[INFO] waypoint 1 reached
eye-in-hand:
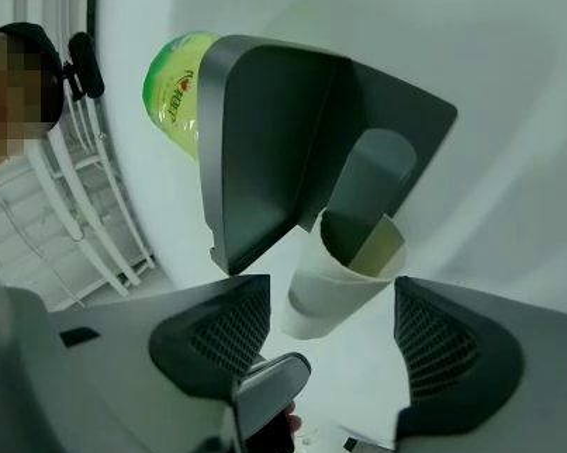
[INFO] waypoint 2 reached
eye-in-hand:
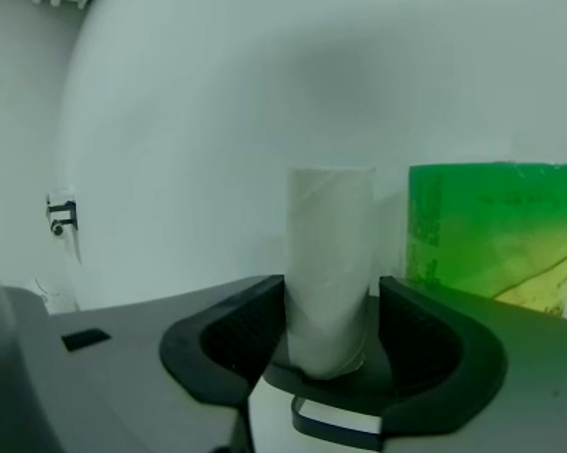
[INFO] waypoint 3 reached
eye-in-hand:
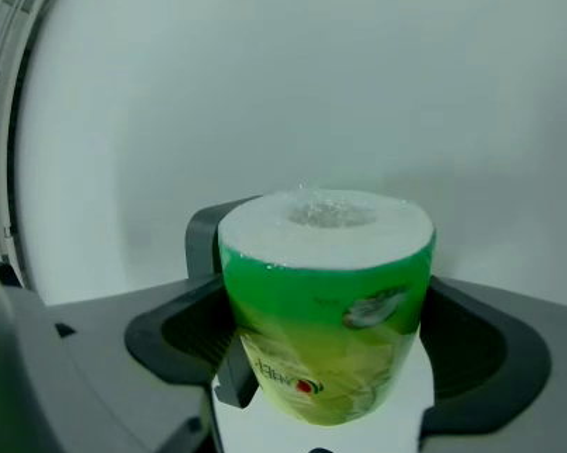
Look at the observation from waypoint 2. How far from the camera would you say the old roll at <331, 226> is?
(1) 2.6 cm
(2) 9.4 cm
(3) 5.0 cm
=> (2) 9.4 cm
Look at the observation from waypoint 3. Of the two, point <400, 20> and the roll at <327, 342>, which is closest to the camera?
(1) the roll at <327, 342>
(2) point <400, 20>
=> (1) the roll at <327, 342>
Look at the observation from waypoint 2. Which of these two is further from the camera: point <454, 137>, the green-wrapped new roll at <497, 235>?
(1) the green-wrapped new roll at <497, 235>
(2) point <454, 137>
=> (2) point <454, 137>
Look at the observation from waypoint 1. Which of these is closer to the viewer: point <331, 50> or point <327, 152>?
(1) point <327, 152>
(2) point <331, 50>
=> (2) point <331, 50>
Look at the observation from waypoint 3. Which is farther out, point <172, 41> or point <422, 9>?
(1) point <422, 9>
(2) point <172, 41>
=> (2) point <172, 41>
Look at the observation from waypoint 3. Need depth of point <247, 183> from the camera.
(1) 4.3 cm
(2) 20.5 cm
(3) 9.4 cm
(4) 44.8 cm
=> (2) 20.5 cm
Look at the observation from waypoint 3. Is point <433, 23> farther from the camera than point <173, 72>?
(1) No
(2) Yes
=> (1) No
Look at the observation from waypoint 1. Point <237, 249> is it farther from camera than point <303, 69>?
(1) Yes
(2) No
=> (1) Yes
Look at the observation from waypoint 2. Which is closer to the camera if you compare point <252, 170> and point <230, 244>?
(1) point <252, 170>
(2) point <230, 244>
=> (1) point <252, 170>
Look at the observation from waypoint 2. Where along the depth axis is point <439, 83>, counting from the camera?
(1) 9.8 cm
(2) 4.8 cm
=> (1) 9.8 cm
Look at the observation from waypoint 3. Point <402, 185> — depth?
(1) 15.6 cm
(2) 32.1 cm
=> (1) 15.6 cm
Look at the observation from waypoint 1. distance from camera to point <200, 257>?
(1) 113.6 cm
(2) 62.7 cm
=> (2) 62.7 cm
